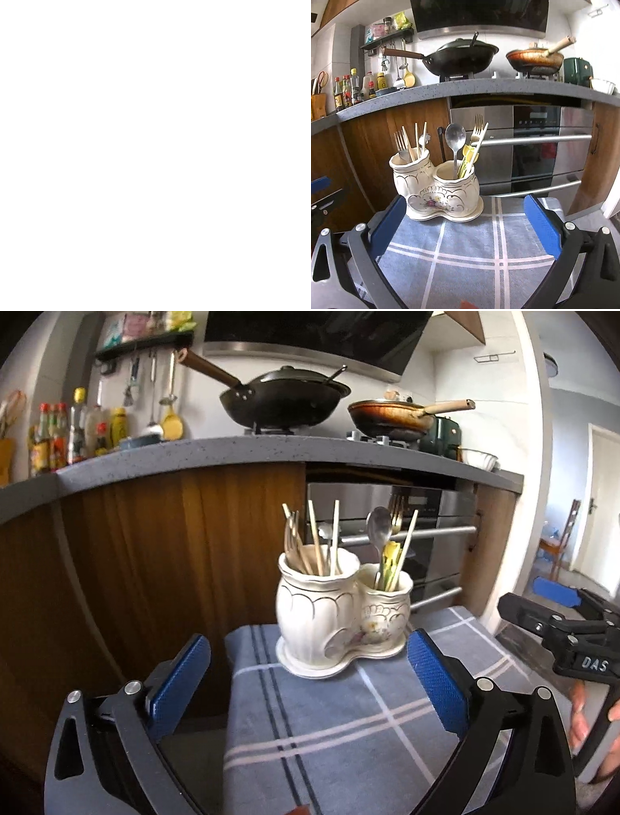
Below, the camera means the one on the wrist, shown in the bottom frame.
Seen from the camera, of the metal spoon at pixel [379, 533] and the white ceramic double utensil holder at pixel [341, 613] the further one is the metal spoon.
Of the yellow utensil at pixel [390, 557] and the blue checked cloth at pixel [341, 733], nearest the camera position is the blue checked cloth.
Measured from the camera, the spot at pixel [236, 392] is 473mm away.
